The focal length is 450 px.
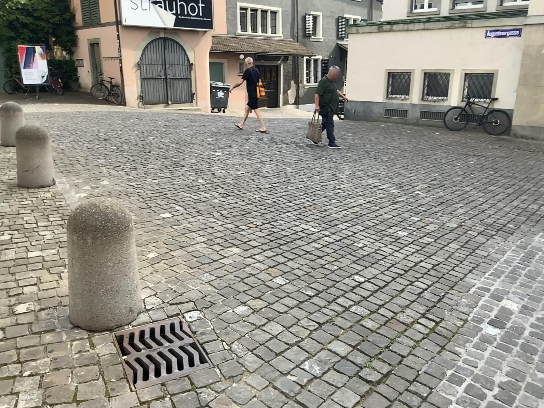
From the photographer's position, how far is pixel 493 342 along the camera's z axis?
2.64m

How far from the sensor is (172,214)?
4.35m

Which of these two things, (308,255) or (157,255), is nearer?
(157,255)

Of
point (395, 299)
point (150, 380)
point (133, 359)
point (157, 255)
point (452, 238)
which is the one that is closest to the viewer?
point (150, 380)

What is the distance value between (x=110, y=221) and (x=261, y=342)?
1.02 meters

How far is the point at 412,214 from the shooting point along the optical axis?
16.3ft

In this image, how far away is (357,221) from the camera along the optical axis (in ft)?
15.2

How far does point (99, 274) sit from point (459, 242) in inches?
128

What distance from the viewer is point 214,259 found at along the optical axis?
11.3ft

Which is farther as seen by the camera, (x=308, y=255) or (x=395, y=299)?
(x=308, y=255)

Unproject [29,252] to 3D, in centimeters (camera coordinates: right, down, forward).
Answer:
(-175, 36, 334)

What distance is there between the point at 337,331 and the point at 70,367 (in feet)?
4.62

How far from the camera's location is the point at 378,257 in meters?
3.73

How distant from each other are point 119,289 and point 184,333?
43cm

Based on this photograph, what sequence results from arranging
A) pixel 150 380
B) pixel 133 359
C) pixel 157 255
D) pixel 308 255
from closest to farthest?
pixel 150 380 < pixel 133 359 < pixel 157 255 < pixel 308 255

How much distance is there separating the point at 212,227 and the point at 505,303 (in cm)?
240

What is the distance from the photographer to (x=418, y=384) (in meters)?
2.20

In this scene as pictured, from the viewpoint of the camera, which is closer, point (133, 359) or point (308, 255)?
point (133, 359)

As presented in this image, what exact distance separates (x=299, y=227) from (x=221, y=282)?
1.43m

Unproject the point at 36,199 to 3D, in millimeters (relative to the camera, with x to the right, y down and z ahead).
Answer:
(-2374, -46, 4648)

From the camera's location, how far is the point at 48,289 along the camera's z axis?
2.84 meters

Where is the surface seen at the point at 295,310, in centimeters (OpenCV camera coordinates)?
(17, 65, 277)

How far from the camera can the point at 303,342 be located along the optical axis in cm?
245
